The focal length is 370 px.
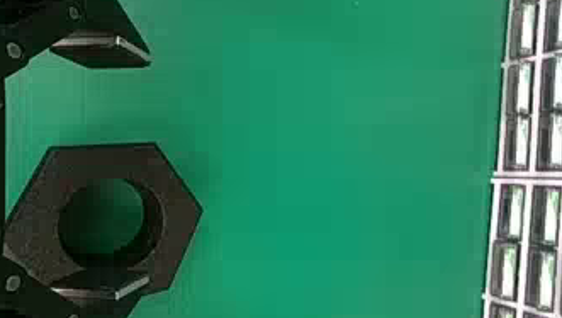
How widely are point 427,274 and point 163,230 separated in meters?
0.32

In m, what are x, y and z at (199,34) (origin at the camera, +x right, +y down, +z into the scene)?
(-0.058, -0.090, 0.274)

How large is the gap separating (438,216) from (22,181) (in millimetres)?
398

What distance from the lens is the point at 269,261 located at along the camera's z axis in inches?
11.76

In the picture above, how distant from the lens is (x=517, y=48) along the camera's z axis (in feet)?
1.60

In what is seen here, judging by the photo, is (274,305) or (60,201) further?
(274,305)

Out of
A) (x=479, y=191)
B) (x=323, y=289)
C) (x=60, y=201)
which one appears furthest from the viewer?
(x=479, y=191)

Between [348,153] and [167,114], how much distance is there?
0.555ft

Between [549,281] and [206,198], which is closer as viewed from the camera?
[206,198]

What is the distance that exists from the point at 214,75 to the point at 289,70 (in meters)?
0.07

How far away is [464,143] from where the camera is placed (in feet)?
1.49

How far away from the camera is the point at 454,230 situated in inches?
17.33

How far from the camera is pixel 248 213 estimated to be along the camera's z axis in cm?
29.1

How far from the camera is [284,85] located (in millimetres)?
311

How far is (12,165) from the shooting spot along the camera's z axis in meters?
0.22

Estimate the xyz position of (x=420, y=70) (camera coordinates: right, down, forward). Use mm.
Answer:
(159, -101, 407)

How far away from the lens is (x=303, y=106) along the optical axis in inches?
12.61

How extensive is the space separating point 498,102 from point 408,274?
0.29m

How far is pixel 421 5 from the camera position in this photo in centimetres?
41.1

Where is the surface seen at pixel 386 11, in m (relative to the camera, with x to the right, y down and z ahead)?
(0.110, -0.154, 0.378)

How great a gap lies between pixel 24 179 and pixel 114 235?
60 mm

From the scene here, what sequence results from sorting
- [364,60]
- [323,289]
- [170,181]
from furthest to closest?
[364,60] → [323,289] → [170,181]

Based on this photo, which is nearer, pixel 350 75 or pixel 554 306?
pixel 350 75
